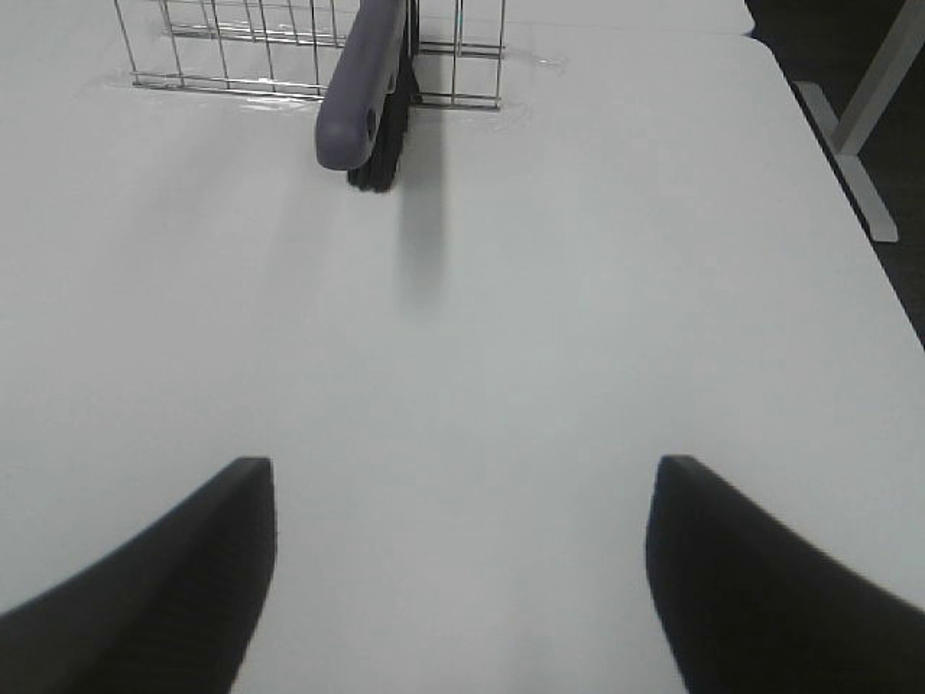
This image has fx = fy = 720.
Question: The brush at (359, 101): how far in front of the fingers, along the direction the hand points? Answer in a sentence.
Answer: In the pointing direction, the distance still to close between the jaws and the brush at (359, 101) is 27.6 cm.

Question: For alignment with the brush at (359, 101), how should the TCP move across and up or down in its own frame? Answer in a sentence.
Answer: To line the gripper up with the brush at (359, 101), it should move 4.6 cm left and 4.6 cm up.

